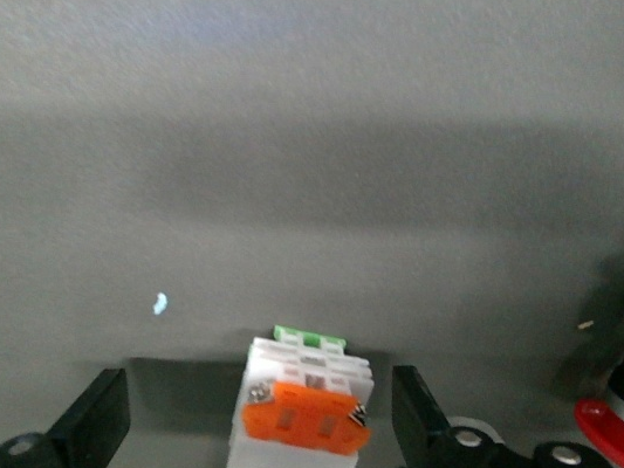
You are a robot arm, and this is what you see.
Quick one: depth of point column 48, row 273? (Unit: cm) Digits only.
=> 13.8
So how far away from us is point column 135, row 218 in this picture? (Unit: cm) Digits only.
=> 13.3
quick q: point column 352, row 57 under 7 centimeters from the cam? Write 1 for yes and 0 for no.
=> 0
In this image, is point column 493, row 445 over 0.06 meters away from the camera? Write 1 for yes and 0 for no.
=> 1
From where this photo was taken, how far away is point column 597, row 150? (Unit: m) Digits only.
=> 0.134
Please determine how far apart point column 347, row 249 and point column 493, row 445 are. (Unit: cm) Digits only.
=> 6.4
